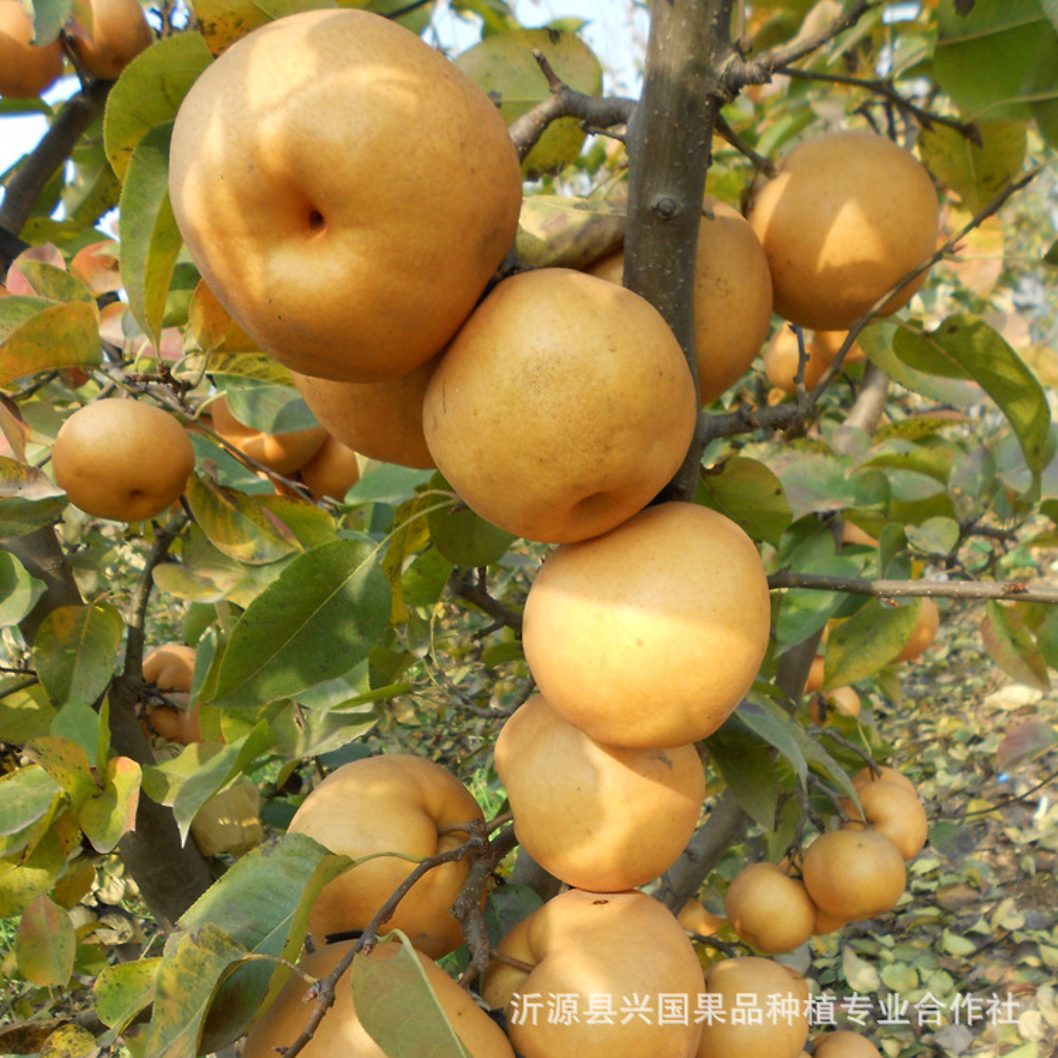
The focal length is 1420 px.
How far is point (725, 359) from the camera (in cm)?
46.2
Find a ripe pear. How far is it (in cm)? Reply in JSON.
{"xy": [344, 192], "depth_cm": 36.7}
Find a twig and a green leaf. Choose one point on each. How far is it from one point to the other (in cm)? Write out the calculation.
Twig: at (835, 366), depth ≈ 47.1 cm
Green leaf: at (147, 230), depth ≈ 45.8 cm
Difference across the image ≈ 22.9 cm
Depth difference = 47.1 - 45.8 = 1.3 cm
Total distance = √(difference across the image² + depth difference²) = √(22.9² + 1.3²) = 22.9 cm
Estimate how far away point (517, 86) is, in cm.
51.1
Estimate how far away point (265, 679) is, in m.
0.458
